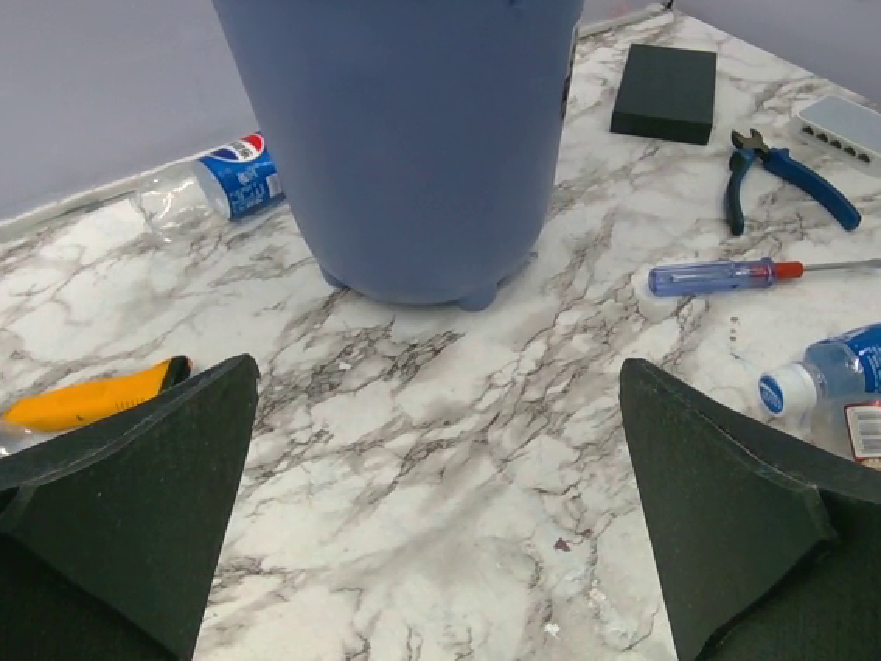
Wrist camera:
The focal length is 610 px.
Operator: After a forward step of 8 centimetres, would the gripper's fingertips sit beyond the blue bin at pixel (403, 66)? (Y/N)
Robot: N
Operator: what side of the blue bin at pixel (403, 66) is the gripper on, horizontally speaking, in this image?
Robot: right
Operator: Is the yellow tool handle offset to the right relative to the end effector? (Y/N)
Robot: N
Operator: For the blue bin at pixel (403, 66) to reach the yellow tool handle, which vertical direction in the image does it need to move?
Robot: down
